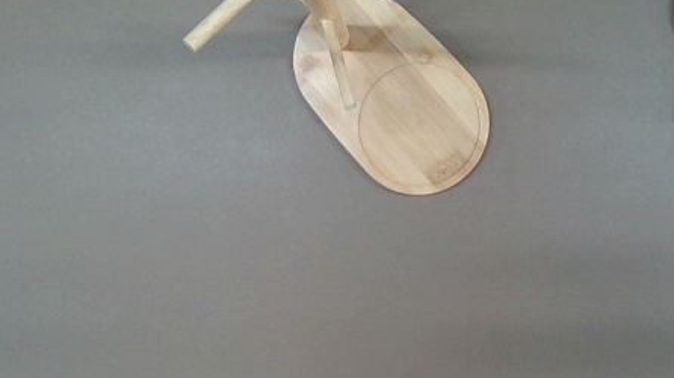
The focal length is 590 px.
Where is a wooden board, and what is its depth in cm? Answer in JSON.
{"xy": [414, 130], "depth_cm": 57.8}
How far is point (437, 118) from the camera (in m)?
0.57
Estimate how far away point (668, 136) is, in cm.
57.7
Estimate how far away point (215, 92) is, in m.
0.59
